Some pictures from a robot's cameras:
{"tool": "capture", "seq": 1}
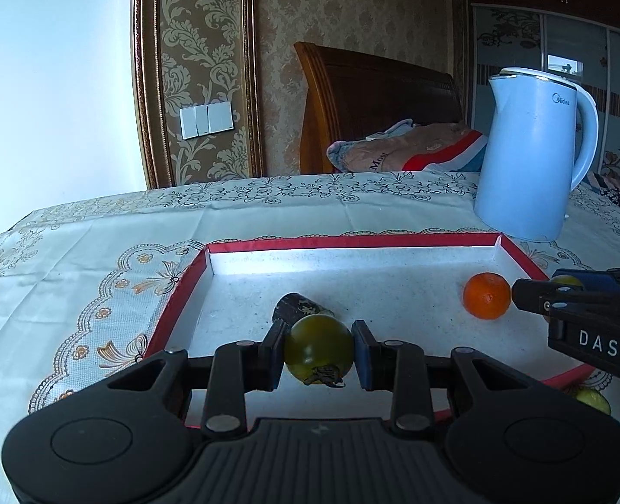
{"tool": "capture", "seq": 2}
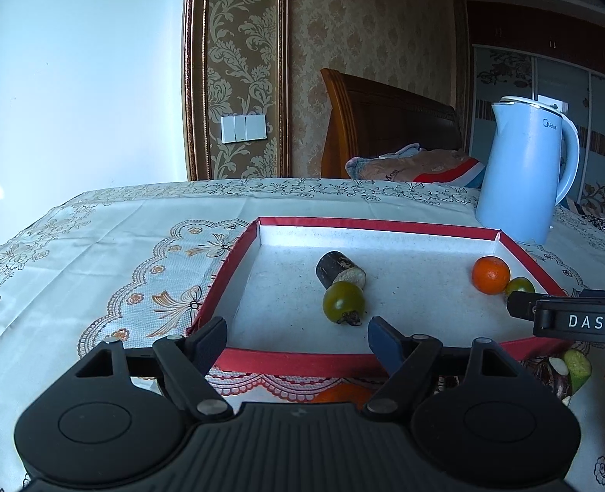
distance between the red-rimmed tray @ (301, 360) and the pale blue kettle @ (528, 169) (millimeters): 428
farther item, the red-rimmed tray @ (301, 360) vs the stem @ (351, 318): stem
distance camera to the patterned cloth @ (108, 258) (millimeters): 305
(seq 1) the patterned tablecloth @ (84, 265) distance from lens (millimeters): 339
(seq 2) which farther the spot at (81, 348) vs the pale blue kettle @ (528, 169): pale blue kettle @ (528, 169)
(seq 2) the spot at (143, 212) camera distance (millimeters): 445
